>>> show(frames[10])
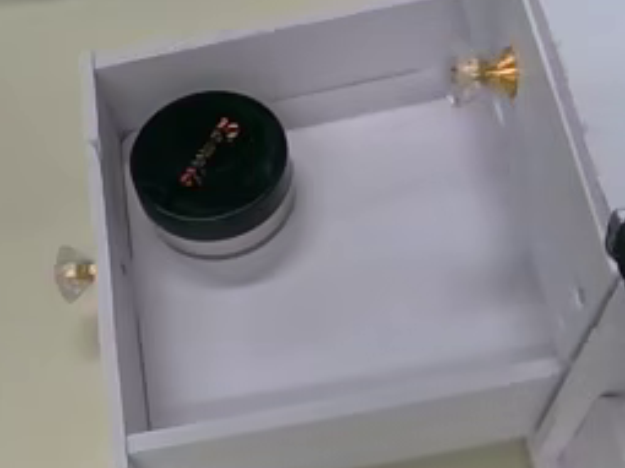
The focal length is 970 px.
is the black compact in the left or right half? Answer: left
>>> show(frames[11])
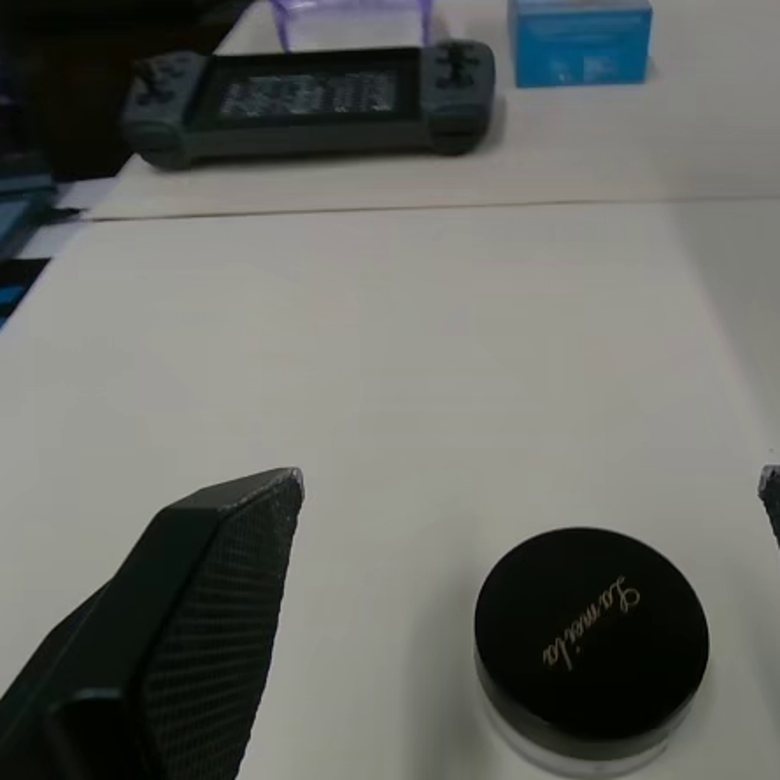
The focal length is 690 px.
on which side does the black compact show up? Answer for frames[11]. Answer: right
